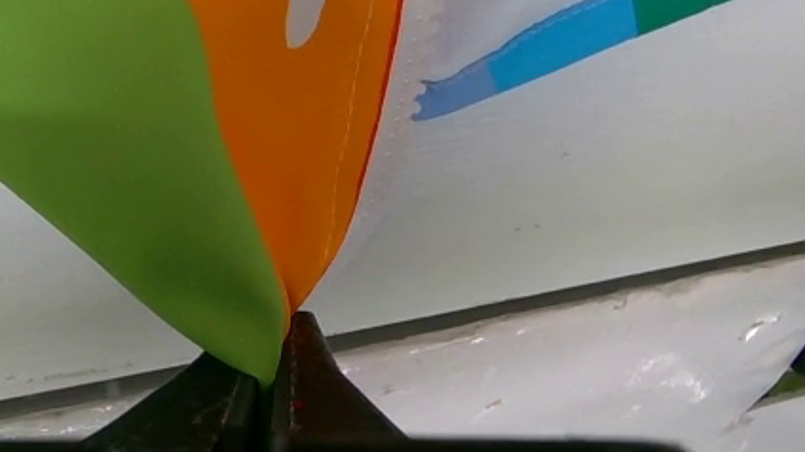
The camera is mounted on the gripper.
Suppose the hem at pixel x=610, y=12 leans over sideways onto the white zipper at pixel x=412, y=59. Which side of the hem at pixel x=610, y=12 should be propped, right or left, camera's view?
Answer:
left
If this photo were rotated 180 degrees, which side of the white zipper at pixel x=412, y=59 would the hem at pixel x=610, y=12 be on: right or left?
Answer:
left
